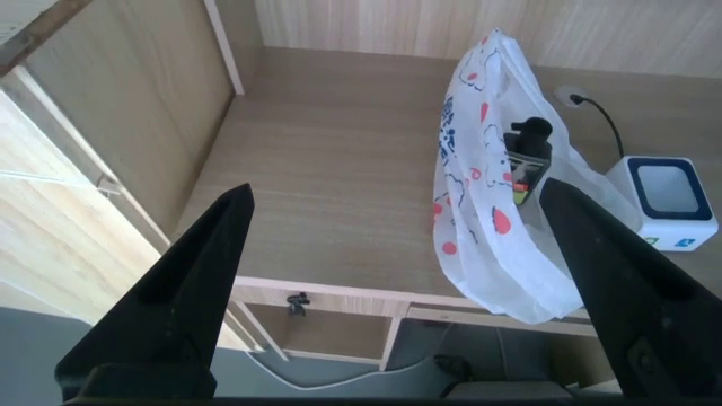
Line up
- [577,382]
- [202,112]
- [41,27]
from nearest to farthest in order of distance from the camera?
[41,27] < [202,112] < [577,382]

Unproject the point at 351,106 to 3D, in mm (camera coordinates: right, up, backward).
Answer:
(-10, 169, -606)

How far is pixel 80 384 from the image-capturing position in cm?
6.5

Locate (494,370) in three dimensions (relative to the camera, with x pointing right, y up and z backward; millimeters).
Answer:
(372, -431, -1023)

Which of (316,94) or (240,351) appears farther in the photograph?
(240,351)

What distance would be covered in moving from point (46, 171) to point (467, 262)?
43.4 cm

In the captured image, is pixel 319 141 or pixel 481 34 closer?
pixel 319 141

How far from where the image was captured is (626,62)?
2.109ft

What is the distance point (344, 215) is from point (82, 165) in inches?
11.10

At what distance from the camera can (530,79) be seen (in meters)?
0.494

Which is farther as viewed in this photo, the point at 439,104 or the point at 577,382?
the point at 577,382

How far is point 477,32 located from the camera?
2.053 feet

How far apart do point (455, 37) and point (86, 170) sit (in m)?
0.570

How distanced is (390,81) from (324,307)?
15.24 inches

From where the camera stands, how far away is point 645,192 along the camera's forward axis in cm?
44.7

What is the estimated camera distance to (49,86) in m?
0.307

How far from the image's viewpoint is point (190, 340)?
87mm

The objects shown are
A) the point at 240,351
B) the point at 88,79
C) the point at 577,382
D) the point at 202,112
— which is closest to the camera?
the point at 88,79

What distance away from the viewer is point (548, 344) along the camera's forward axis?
106.2 centimetres

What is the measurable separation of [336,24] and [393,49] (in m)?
0.107

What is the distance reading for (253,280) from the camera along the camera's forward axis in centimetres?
44.4

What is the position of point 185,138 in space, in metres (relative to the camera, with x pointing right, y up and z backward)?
(-0.231, 0.099, -0.506)

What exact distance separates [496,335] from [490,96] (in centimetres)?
86.0
